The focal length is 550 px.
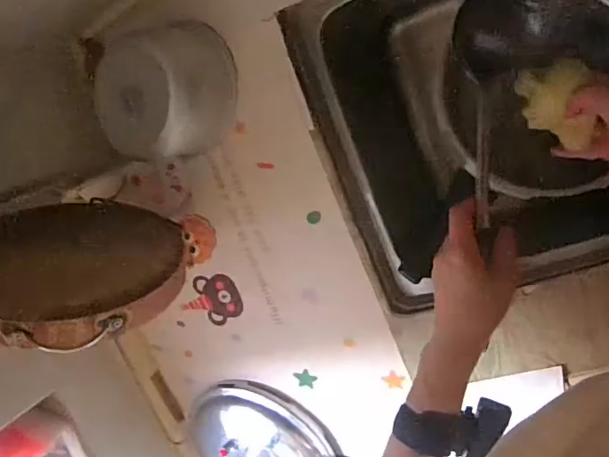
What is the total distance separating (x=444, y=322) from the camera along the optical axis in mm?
427

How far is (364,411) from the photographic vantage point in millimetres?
663

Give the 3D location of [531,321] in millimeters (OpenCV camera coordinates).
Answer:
(240, 103, 548)

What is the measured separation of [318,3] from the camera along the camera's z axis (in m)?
0.55

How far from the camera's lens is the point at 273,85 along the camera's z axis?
59.0 cm

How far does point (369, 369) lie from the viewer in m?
0.64

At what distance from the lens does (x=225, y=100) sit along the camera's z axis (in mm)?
622

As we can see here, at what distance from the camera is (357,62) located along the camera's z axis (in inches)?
28.97

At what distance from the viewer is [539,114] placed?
1.600ft

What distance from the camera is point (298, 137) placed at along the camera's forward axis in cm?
59.9
